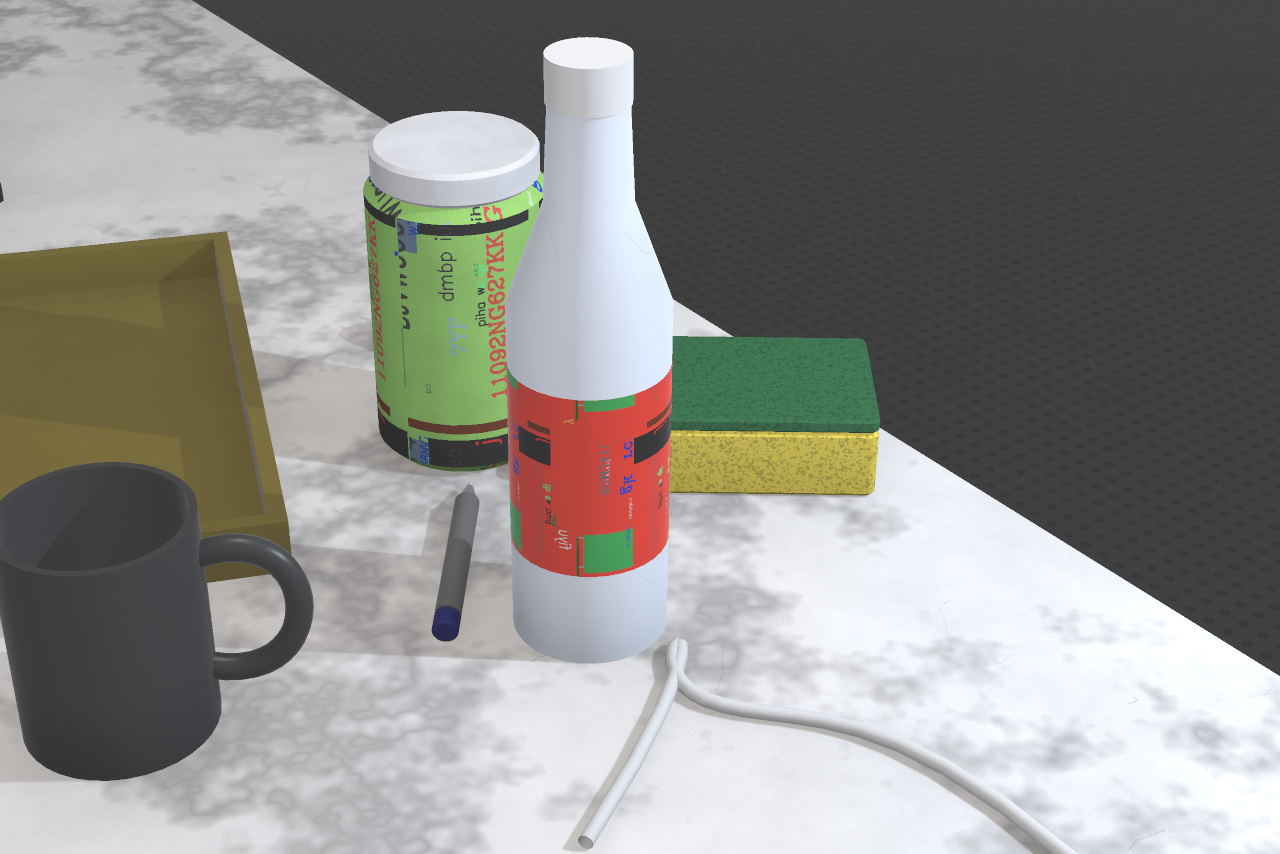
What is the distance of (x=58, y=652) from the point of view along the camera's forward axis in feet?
2.204

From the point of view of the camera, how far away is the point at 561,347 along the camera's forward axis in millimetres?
691

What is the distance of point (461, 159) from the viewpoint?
2.673ft

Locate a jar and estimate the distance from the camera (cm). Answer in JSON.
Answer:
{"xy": [446, 279], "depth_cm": 82.0}

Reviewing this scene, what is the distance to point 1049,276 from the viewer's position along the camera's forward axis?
7.863 feet

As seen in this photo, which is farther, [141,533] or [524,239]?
[524,239]

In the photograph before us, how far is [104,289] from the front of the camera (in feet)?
3.327

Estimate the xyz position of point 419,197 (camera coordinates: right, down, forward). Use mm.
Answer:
(-89, -92, 807)

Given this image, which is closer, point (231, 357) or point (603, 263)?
point (603, 263)

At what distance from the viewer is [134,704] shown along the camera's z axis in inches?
27.01

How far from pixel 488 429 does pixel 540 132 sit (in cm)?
194.4

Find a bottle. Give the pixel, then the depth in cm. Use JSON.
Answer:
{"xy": [589, 380], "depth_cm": 69.6}

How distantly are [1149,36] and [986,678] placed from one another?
8.364ft

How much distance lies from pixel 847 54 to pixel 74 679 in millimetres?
2495

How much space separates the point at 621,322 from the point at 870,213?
189.3 cm

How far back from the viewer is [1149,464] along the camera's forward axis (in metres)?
2.033

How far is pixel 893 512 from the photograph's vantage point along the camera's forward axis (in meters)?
0.851

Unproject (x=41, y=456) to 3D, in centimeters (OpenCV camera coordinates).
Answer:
(-26.1, 1.3, 87.7)
